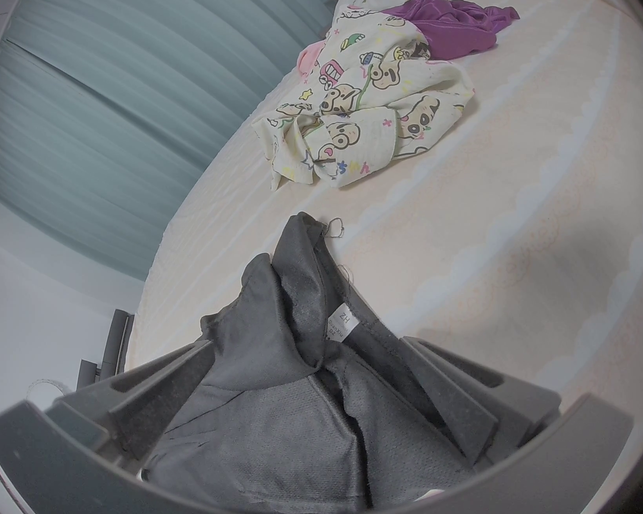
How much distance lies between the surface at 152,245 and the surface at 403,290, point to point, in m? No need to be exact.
2.36 meters
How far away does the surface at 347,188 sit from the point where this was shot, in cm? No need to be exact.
19 centimeters
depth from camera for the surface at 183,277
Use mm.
427 millimeters
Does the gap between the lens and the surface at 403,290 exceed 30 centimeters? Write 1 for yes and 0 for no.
0
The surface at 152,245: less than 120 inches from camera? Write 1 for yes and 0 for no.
1
